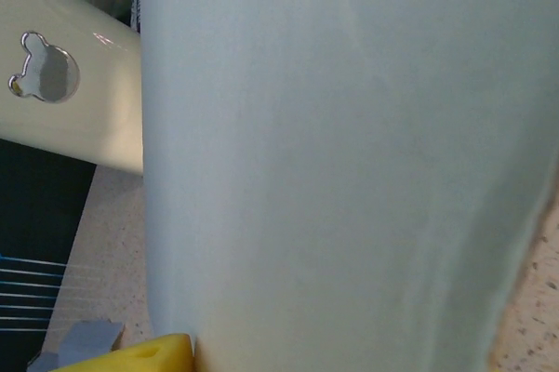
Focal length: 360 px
Right now, the cream tub @ (80, 102) is 11 inches from the gripper tips.
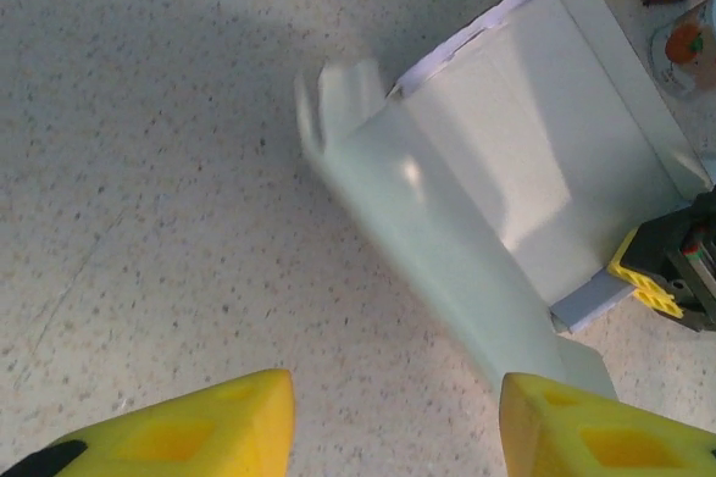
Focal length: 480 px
Right now, the box @ (512, 175) is 10 inches from the gripper tips.
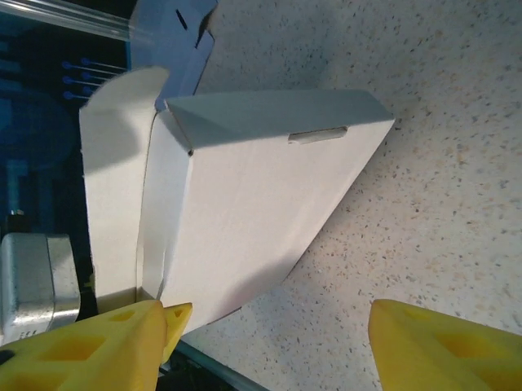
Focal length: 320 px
Right now, the box @ (252, 204) is 3 inches from the gripper tips.
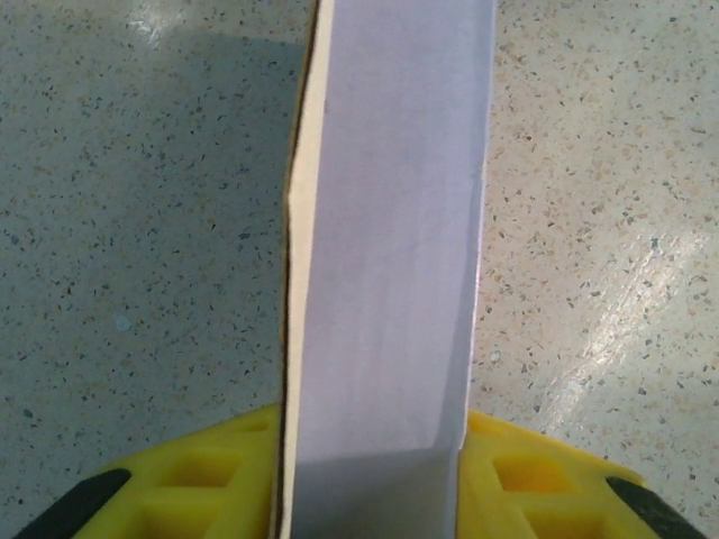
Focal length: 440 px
Right now, the long white paper box @ (388, 248) is 2 inches from the gripper tips.
